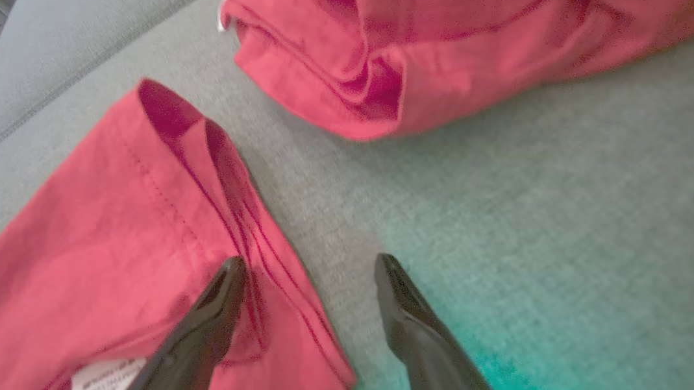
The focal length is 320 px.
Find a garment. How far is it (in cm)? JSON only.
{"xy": [383, 56], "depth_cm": 8.3}
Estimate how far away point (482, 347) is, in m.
0.084
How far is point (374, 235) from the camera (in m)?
0.104
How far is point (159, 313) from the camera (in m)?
0.102
